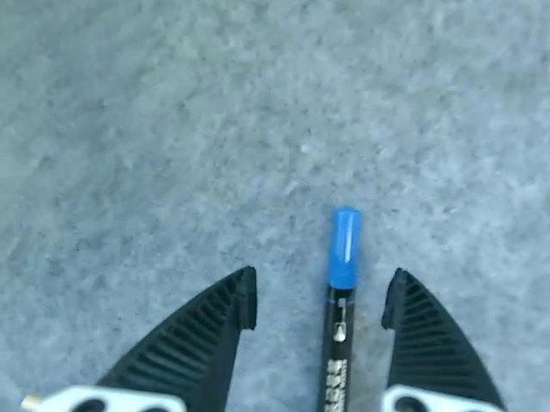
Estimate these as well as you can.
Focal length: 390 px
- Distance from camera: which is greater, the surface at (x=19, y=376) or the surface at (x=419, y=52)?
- the surface at (x=19, y=376)
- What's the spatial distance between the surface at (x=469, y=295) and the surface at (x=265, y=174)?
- 8.1 centimetres
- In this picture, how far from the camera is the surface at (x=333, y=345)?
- 13.1 centimetres
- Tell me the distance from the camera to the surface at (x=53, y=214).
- 16.3 centimetres
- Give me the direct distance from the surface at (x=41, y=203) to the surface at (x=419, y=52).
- 15.8 centimetres
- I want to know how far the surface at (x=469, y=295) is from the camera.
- 13.0 centimetres
